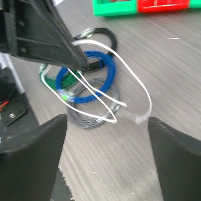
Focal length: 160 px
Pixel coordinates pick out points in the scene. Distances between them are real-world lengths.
Q1. For the log: distance between pixel (36, 168) and pixel (172, 52)? Reply in plain English.
A1. approx 14.2 inches

Q2. Need depth of pixel (93, 86) from the camera. Reply in plain English.
A2. Pixel (93, 86) sits about 15.2 inches away.

Q3. Pixel (194, 117) and pixel (119, 90): distance? Reply in plain English.
A3. Looks like 6.1 inches.

